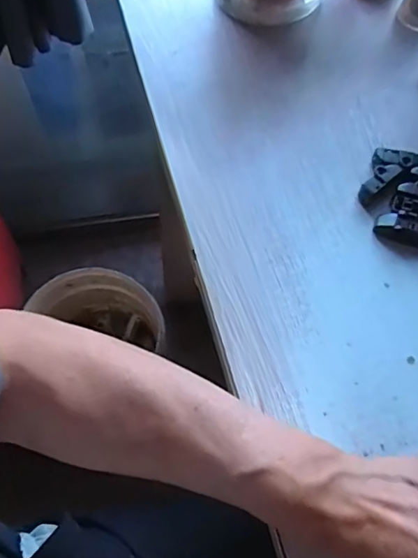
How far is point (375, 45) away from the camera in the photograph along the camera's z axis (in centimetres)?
55.7

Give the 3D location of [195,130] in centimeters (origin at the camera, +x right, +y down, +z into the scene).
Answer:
(-1.3, -13.8, 48.8)

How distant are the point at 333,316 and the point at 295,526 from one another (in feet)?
0.539

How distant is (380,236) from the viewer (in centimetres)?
42.8

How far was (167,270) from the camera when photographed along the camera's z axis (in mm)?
1244

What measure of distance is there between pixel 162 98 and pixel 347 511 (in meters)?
0.388

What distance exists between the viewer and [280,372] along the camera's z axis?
0.374m

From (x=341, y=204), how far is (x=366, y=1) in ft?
0.939

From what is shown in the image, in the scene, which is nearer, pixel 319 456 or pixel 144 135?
pixel 319 456

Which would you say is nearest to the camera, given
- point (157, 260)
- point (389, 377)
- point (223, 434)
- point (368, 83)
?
point (223, 434)

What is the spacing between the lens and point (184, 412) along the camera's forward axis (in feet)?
0.981

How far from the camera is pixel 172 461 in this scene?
0.994 feet

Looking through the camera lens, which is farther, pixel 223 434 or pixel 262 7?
pixel 262 7

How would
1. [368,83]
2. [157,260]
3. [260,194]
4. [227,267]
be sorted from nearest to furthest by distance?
[227,267] < [260,194] < [368,83] < [157,260]

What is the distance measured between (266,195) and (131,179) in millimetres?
1044

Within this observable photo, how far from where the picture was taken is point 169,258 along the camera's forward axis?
1.247m

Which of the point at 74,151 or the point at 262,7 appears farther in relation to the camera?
the point at 74,151

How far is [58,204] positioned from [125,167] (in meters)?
0.215

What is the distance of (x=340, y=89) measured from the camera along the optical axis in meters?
0.515

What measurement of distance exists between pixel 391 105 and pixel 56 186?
1.089m

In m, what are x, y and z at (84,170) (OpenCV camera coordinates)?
(-0.333, -0.290, 1.402)

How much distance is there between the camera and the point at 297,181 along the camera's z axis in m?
0.463

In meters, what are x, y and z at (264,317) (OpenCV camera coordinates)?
(0.043, 0.030, 0.391)
